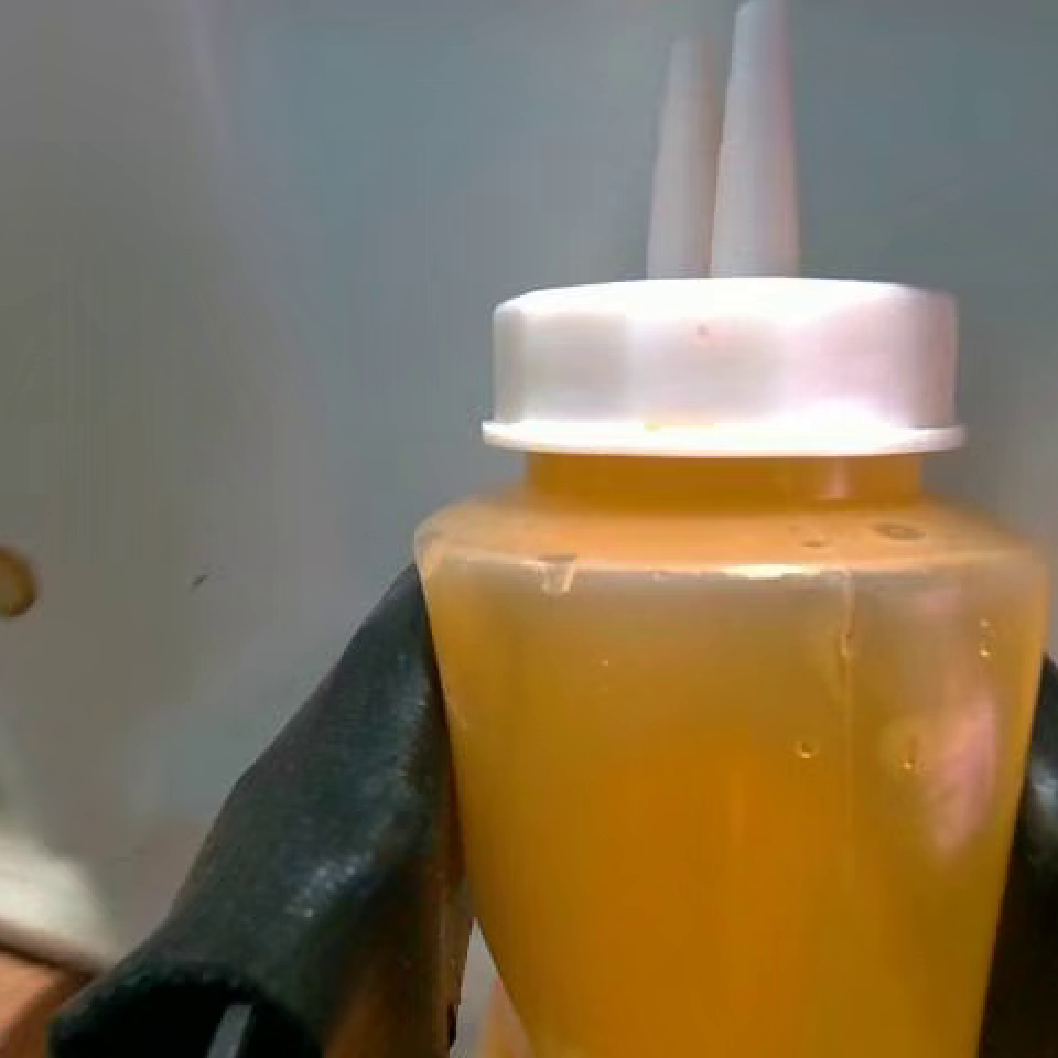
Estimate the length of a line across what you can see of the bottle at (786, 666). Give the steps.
Real span ≈ 4.4 cm
Edge pixels: (439, 666), (1041, 666)
Span in pixels = 1041 − 439 = 602 px
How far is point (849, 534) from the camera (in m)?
0.062
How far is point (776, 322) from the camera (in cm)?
6.2
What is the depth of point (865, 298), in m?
0.066
